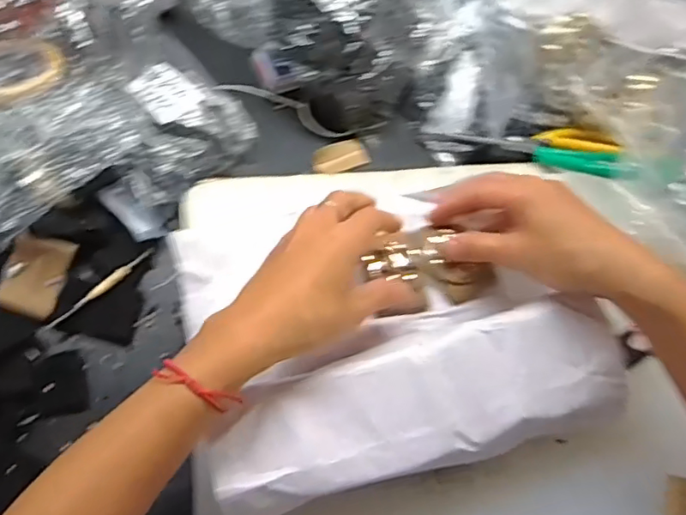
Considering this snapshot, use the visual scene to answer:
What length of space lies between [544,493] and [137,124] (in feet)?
1.292

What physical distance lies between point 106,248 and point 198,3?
10.86 inches

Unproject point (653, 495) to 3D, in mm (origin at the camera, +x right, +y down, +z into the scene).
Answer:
(186, 144, 391)

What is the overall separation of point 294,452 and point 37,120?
330 mm

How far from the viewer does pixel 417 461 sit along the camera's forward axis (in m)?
0.332

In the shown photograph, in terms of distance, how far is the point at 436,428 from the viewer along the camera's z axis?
0.339 meters

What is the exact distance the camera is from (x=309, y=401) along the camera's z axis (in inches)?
12.79

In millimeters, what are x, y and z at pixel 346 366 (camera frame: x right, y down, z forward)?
(0, 62, 336)

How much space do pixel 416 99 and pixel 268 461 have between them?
354 mm

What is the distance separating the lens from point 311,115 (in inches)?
20.90

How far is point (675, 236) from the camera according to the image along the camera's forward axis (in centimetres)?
46.0

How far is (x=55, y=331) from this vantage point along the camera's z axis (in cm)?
41.4

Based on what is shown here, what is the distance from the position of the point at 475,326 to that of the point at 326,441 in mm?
116

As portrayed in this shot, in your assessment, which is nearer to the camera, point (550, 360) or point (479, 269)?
point (550, 360)

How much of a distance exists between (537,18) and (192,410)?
0.475 meters

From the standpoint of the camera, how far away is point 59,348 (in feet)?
1.343

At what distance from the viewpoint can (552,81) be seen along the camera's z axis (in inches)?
21.61

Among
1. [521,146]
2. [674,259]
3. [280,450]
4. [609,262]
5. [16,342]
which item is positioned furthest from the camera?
[521,146]

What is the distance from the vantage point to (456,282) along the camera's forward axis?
16.57 inches

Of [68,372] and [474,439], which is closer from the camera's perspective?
[474,439]

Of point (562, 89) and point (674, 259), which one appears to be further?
point (562, 89)

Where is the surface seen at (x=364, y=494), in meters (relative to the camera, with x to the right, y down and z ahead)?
(0.011, 0.145, 0.364)

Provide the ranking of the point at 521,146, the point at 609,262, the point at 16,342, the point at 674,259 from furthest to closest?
the point at 521,146 > the point at 674,259 > the point at 16,342 > the point at 609,262
